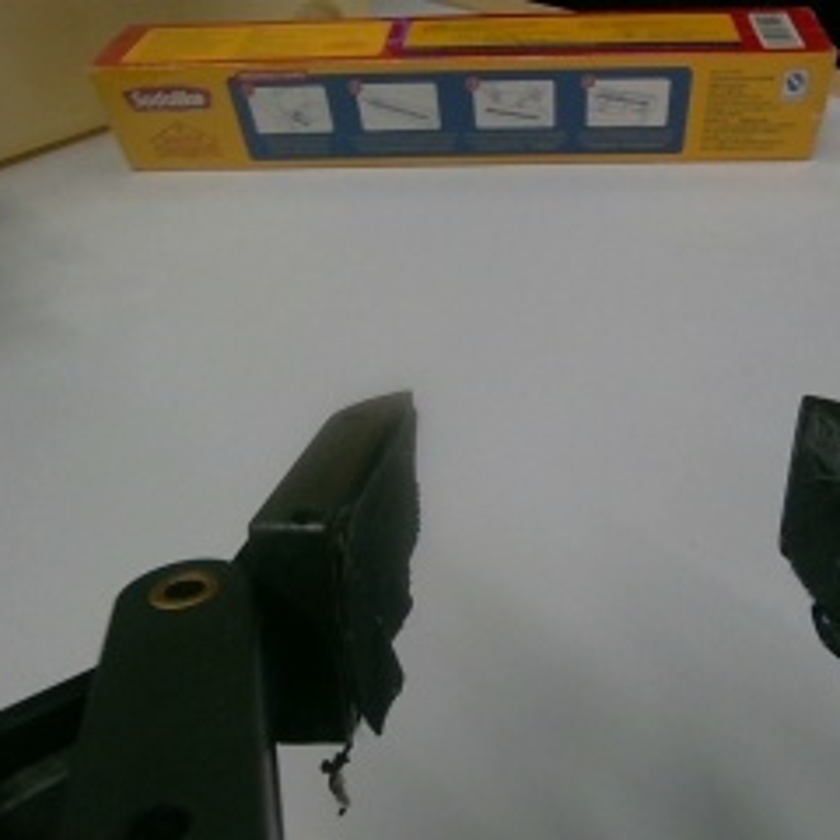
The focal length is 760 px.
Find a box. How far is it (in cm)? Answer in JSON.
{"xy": [649, 85], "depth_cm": 33.8}
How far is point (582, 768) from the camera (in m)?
0.169
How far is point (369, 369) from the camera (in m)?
0.268
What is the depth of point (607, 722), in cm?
17.6
